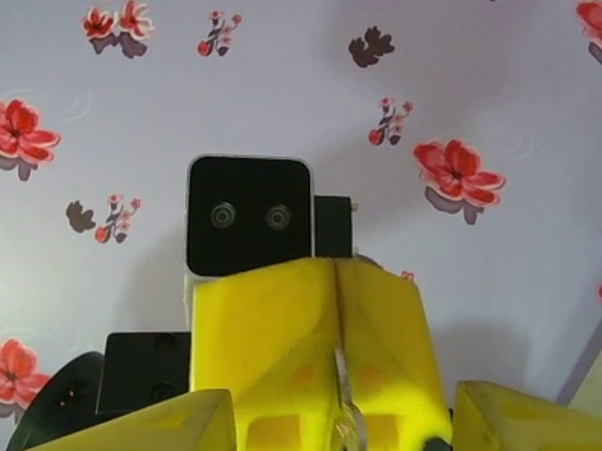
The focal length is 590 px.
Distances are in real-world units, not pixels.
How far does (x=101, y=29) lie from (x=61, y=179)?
201mm

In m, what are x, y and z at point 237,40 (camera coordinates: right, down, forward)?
(-0.081, -0.238, 0.749)

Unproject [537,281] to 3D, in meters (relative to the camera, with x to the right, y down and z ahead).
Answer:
(0.284, 0.068, 0.703)

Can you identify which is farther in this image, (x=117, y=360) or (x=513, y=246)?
(x=513, y=246)

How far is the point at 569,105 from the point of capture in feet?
2.325

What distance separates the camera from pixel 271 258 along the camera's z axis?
197 mm

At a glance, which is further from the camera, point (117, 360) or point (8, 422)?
point (8, 422)

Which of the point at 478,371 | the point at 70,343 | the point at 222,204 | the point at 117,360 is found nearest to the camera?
the point at 117,360

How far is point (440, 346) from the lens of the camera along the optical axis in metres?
0.711

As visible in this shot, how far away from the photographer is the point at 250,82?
2.444 ft

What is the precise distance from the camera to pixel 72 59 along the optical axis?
0.768m

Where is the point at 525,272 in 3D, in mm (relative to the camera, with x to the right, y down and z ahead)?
(270, 57, 705)

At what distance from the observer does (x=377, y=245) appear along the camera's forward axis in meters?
0.722

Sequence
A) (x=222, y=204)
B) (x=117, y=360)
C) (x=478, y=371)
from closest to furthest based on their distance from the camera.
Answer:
(x=117, y=360), (x=222, y=204), (x=478, y=371)

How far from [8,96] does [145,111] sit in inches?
7.23

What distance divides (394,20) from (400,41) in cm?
2.9

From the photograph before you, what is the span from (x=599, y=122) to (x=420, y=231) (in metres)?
0.262

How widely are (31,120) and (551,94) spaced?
661 millimetres

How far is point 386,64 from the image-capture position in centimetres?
73.1

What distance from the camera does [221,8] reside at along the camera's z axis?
2.470ft

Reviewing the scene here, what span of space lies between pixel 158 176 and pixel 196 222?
0.577m

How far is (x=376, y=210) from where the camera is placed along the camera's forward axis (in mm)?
724

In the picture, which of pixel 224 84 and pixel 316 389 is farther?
pixel 224 84
